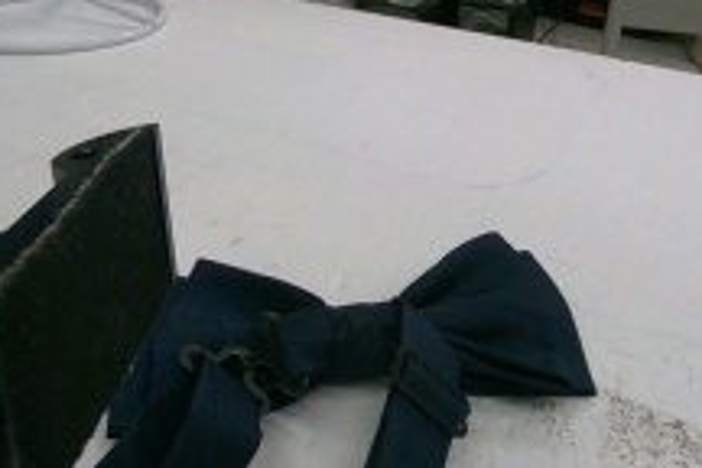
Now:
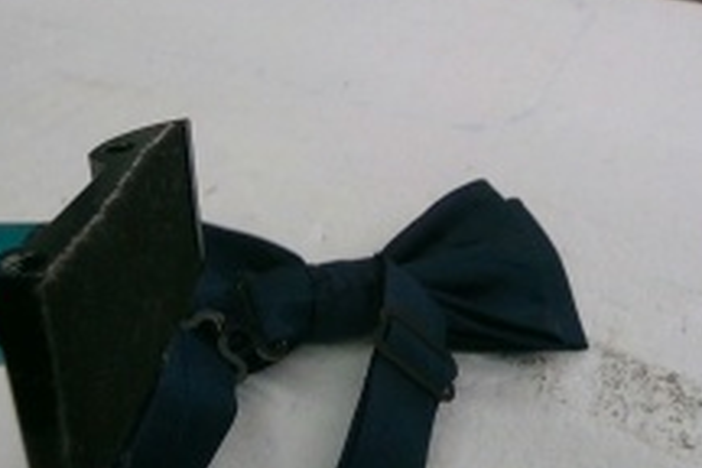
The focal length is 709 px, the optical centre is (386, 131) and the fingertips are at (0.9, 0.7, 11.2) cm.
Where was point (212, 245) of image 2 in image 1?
[236, 284]
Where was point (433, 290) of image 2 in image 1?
[448, 334]
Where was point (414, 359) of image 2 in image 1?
[429, 395]
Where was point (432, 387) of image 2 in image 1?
[446, 422]
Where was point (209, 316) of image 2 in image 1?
[236, 352]
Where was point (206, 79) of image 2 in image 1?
[232, 138]
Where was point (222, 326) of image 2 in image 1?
[248, 361]
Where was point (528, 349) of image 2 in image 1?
[538, 394]
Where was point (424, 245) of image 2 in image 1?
[438, 292]
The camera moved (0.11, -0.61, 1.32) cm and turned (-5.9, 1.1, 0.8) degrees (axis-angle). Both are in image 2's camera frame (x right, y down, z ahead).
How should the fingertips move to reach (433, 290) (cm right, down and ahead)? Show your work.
Match in image 1: (448, 334)
Lens distortion: small
Corrected for the turn = (448, 334) rotated by (5.9, -1.1, -0.8) degrees = (435, 256)
Disparity in y = 256 - 290 = -34 px
Pixels from centre = 256 - 131 = 125 px
Depth = (focal length × move down - pixels from centre × move ahead) / disparity = (709 × (-0.61) - 125 × 1.32) / (-34) = (-432.49 - 165) / (-34) = -597.49 / (-34) = 17.6 cm
Right of the camera = (x - centre x) × depth / focal length = (433 - 386) × 17.6 / 709 = 1.2 cm
Down from the camera = (y - centre y) × depth / focal length = (290 - 131) × 17.6 / 709 = 3.9 cm
From the fingertips = (right, down, depth) - fingertips = (1.2, 3.9, 17.6) - (0.9, 0.7, 11.2) = (0.3, 3.2, 6.4) cm
Would the fingertips close on that exact spot? no
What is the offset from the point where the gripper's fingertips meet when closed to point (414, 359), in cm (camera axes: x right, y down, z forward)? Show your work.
Match in image 1: (429, 395)
Lens distortion: small
Corrected for the turn = (429, 395) rotated by (5.9, -1.1, -0.8) degrees = (417, 314)
Disparity in y = 314 - 359 = -45 px
Pixels from centre = 314 - 131 = 183 px
Depth = (focal length × move down - pixels from centre × move ahead) / disparity = (709 × (-0.61) - 183 × 1.32) / (-45) = (-432.49 - 241.56) / (-45) = -674.05 / (-45) = 15.0 cm
Right of the camera = (x - centre x) × depth / focal length = (414 - 386) × 15.0 / 709 = 0.6 cm
Down from the camera = (y - centre y) × depth / focal length = (359 - 131) × 15.0 / 709 = 4.8 cm
From the fingertips = (right, down, depth) - fingertips = (0.6, 4.8, 15.0) - (0.9, 0.7, 11.2) = (-0.3, 4.1, 3.8) cm
Would the fingertips close on that exact spot? no
